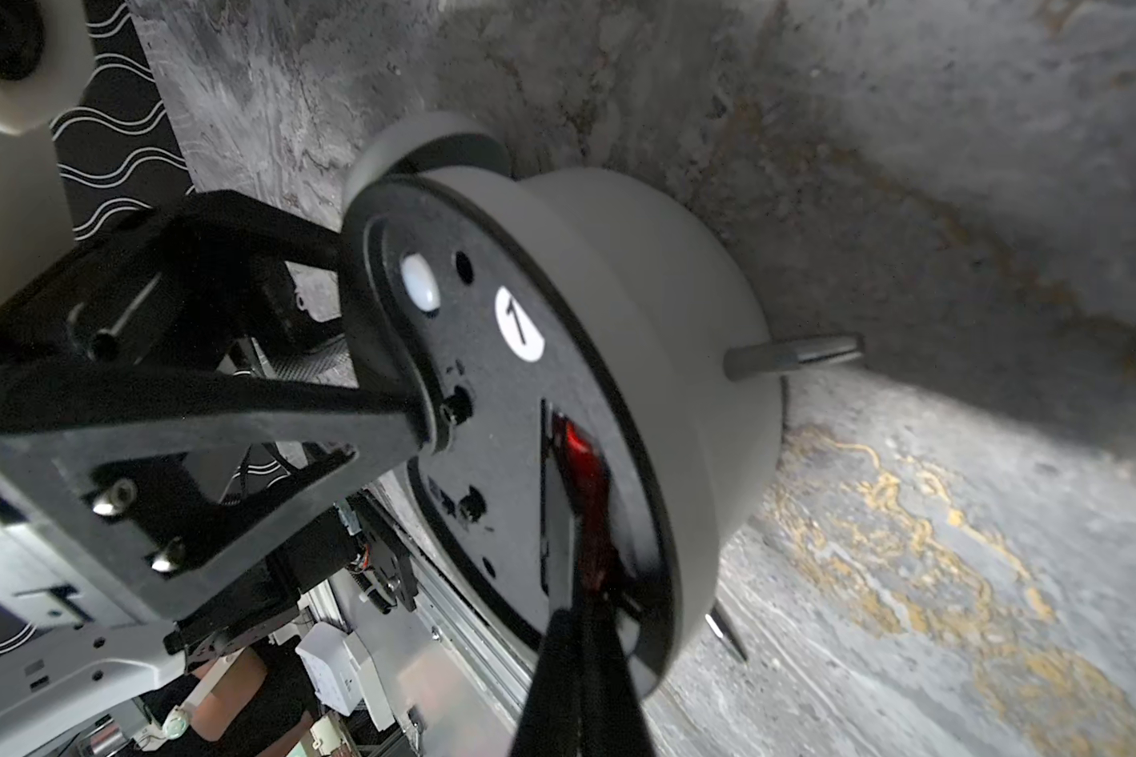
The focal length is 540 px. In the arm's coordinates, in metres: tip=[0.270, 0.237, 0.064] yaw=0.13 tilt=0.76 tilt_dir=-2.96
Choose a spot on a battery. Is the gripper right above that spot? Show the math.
Battery: pixel (582, 467)
Going straight down, the gripper lands at: (758, 467)
Gap right in the picture ≈ -0.011 m
Gap up in the picture ≈ 0.026 m
Picture right, in the arm's axes = (cos(yaw), sin(yaw)) = (cos(0.13), sin(0.13)) = (0.992, 0.130)
Picture up, in the arm's axes = (-sin(yaw), cos(yaw)) = (-0.130, 0.992)
Move = gap right × picture right + gap up × picture up = -0.011 × (0.992, 0.130) + 0.026 × (-0.130, 0.992) = (-0.014, 0.024) m
New position = tip + move = (0.270, 0.237) + (-0.014, 0.024) = (0.256, 0.261) m
Length of the move = √((-0.014)² + 0.024²) = 0.028 m
Lined up (within 0.02 m)? 0.028 ≥ 0.02, so no
